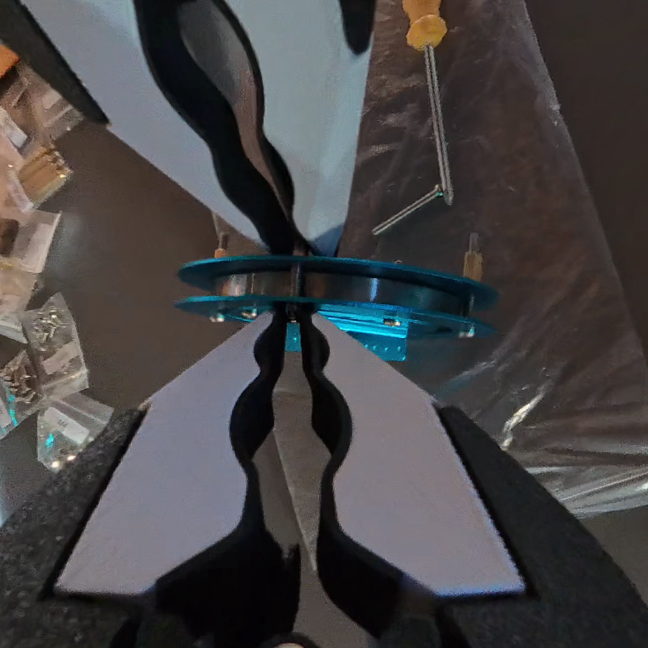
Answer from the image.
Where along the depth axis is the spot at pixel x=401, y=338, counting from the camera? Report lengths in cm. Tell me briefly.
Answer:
Somewhere near 16.9 centimeters.
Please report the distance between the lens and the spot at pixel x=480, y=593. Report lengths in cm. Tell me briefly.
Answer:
Looks like 6.2 centimeters.
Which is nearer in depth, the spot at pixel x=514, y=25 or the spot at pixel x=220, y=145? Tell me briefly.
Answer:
Closer: the spot at pixel x=220, y=145
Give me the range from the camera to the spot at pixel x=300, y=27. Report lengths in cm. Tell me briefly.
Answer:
Close to 9.2 centimeters.
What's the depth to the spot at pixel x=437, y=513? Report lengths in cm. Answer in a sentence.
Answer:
I'd estimate 7.3 centimeters.
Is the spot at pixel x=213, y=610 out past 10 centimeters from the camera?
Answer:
No
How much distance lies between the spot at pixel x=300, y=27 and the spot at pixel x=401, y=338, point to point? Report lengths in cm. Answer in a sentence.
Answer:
It's about 10.2 centimeters.
